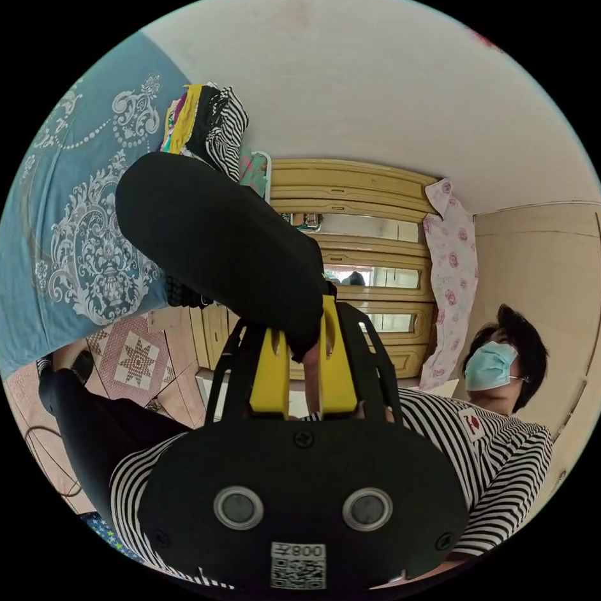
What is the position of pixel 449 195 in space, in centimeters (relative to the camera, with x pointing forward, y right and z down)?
(120.3, 144.9, -104.3)

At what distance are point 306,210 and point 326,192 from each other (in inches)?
9.06

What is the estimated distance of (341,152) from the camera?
1.195 m

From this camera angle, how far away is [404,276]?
140.6cm

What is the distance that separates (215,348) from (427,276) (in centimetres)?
217.5

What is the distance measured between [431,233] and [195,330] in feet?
8.152

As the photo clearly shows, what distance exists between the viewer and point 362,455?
40 millimetres

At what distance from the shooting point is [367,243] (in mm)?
1381

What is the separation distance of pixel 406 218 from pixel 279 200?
43.48 inches

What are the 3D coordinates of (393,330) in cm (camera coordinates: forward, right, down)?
(147.4, 84.4, 26.9)

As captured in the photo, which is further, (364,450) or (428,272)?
(428,272)

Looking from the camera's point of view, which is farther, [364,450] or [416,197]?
[416,197]

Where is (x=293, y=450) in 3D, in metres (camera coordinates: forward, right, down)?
(0.043, -0.002, 0.045)

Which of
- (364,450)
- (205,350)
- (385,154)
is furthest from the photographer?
(205,350)

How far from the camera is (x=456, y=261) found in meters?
1.270

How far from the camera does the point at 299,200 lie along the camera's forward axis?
132.8cm

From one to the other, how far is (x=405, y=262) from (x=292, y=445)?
166.3cm

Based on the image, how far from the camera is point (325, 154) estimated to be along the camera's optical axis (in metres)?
1.238

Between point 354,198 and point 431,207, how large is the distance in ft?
2.530

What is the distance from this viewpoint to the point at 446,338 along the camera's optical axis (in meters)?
1.290

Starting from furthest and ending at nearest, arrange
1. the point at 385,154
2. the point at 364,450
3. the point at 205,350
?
the point at 205,350 > the point at 385,154 > the point at 364,450

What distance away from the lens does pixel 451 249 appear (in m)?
1.272
